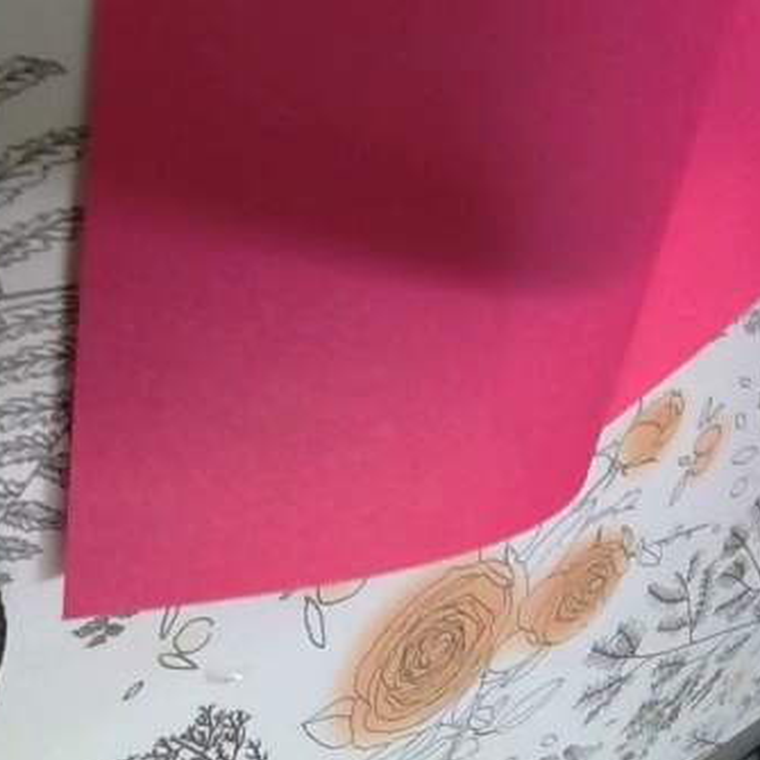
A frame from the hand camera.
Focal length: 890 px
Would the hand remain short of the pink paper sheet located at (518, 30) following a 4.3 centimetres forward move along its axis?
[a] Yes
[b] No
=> [b]
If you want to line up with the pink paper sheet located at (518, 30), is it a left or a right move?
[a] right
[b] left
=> [a]
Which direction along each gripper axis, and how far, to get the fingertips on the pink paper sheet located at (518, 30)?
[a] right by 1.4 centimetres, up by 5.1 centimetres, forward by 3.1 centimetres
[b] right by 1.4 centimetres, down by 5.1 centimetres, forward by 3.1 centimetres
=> [a]
